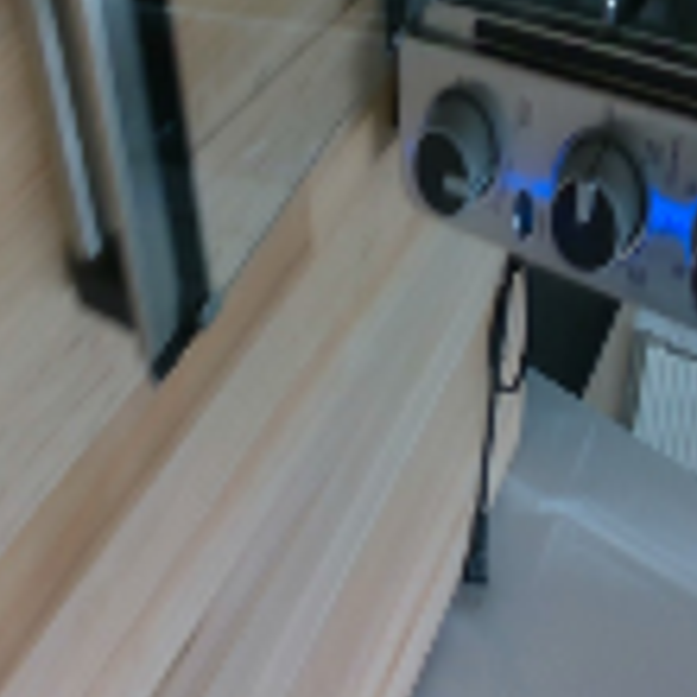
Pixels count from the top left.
- farther from camera (pixel (554, 199) vs the handle seen at (72, 136)): Pixel (554, 199).
- distance camera to pixel (326, 250): 15.2 in.
- Distance (pixel (541, 41), the handle seen at (72, 136)): 7.7 in.
- depth at pixel (446, 332): 22.0 in.
- pixel (541, 41) distance from viewpoint: 12.9 in.
- pixel (205, 503) distance from lens: 13.5 in.
